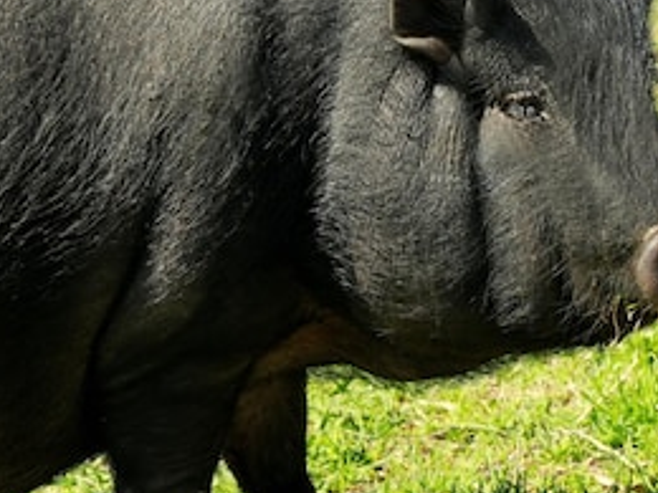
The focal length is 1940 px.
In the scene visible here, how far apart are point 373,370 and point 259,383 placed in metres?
0.28

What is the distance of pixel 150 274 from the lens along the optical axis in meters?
3.58

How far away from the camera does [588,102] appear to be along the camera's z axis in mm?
3591

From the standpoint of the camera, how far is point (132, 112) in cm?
359

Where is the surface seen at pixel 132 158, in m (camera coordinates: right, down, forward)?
(-0.36, -0.16, 3.57)

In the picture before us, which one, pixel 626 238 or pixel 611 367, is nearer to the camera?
pixel 626 238

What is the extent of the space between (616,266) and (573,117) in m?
0.30

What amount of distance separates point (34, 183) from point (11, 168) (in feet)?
0.16

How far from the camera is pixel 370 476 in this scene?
5039 millimetres

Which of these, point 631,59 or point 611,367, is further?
point 611,367

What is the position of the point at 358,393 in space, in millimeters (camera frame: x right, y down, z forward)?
(85, 424, 5612)

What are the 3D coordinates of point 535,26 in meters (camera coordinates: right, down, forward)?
(0.39, -0.42, 3.66)

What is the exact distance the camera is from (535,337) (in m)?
3.65

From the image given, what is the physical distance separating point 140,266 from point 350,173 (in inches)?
16.8

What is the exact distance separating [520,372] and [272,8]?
7.70ft

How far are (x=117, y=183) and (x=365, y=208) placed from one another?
46 centimetres

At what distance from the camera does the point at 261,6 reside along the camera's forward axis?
366 cm

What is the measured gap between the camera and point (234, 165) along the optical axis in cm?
356

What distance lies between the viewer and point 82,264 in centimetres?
358

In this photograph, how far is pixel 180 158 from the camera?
3.56 metres

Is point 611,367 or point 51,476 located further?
point 611,367
